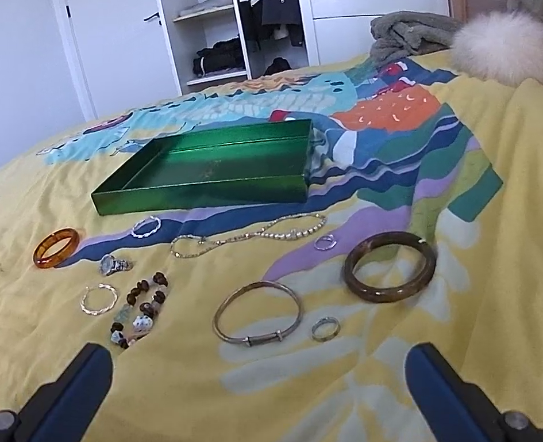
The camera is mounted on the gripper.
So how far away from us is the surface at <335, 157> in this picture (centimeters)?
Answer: 48 cm
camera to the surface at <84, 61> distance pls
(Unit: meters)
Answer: 2.29 m
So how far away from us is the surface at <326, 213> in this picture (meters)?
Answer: 0.38 m
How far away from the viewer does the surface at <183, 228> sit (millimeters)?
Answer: 403 mm
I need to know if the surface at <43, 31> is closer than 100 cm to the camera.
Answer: no
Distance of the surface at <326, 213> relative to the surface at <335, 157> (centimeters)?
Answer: 14 cm
